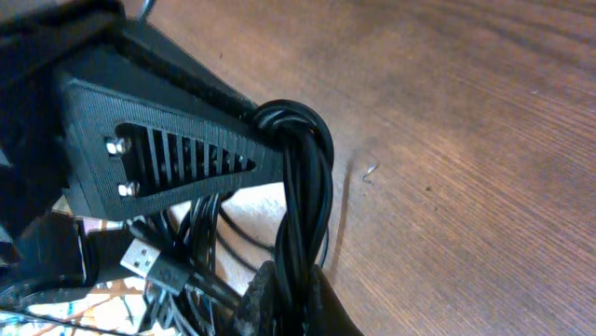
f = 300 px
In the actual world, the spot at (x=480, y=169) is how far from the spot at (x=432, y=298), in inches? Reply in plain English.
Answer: The vector from the spot at (x=480, y=169) to the spot at (x=432, y=298) has a length of 3 in.
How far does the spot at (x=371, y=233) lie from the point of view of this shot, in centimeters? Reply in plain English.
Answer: The estimated depth of the spot at (x=371, y=233) from the camera is 22 cm.
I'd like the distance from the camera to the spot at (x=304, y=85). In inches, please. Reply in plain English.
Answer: The camera sees the spot at (x=304, y=85) at a depth of 10 in.
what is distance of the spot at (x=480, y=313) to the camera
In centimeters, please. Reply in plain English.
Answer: From the viewpoint of this photo, the spot at (x=480, y=313) is 17 cm away.
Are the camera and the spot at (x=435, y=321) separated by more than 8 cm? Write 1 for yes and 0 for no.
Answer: 1
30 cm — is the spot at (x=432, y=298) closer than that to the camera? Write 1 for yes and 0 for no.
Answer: 1
